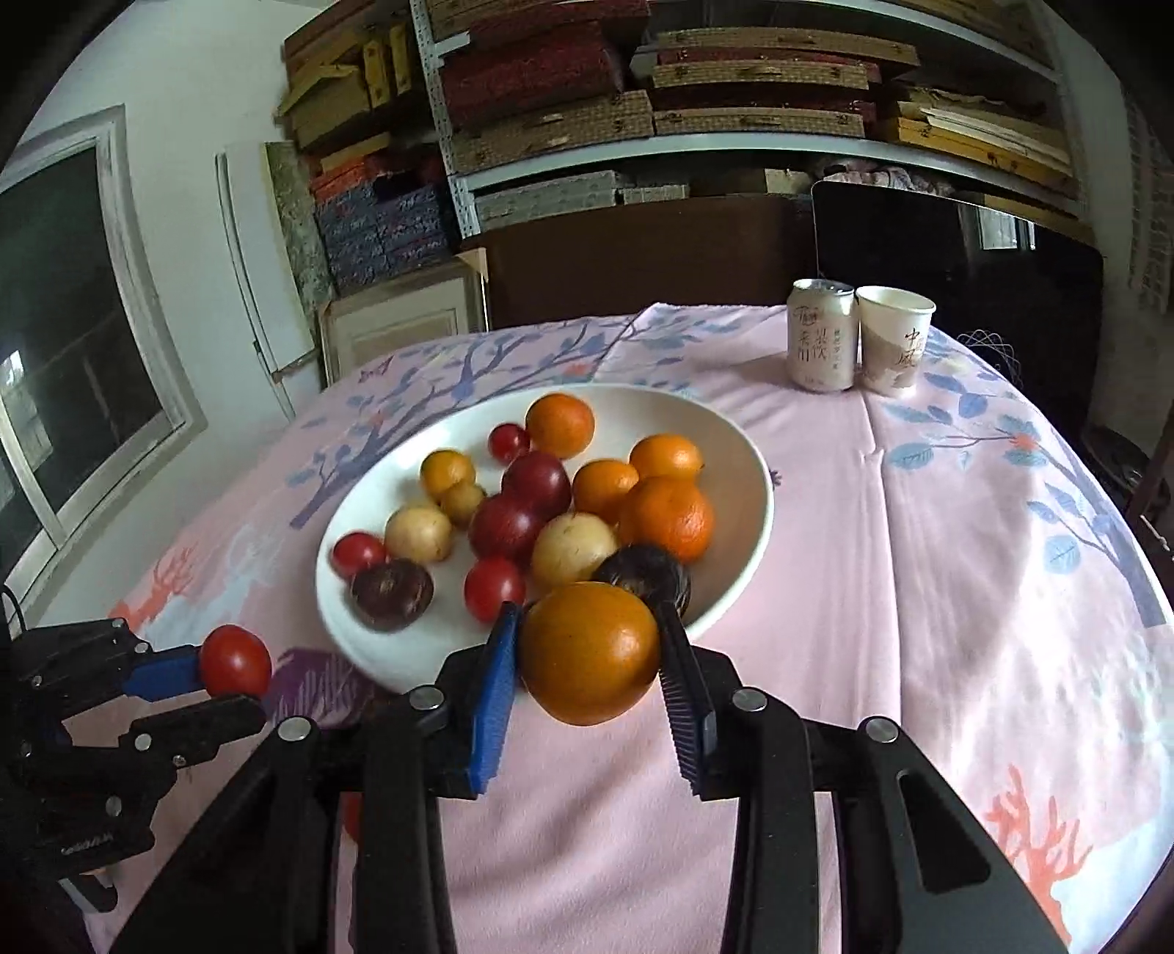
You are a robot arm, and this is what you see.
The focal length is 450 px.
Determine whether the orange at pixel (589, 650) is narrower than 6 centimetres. Yes
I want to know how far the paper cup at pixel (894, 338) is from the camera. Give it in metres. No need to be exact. Maybe 0.29 metres.
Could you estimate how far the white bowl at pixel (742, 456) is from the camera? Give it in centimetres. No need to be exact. 24 centimetres, roughly.
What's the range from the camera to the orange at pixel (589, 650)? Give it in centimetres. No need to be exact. The camera is 10 centimetres from the orange at pixel (589, 650).
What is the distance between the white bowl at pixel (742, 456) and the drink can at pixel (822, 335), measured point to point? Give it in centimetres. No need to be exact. About 17 centimetres apart.
